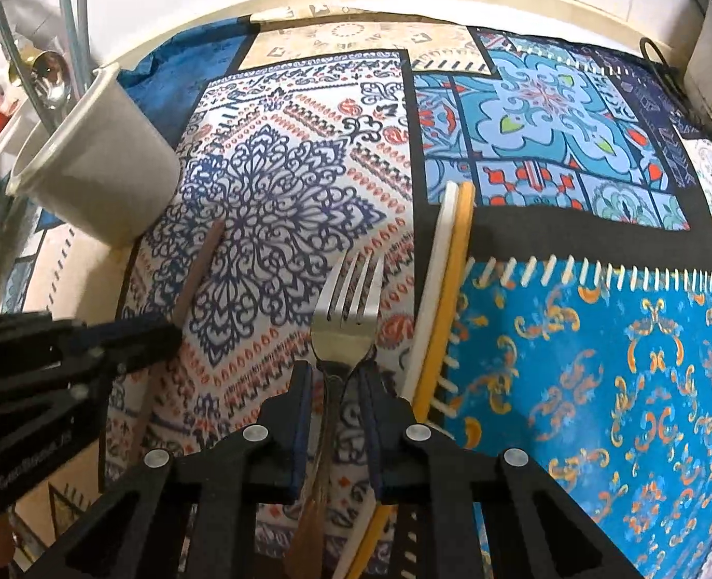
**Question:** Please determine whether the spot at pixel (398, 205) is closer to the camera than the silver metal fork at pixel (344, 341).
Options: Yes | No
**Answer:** No

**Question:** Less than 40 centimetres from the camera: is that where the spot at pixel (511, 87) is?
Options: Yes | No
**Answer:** Yes

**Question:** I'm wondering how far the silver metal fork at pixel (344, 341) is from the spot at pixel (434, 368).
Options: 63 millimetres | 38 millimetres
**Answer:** 38 millimetres

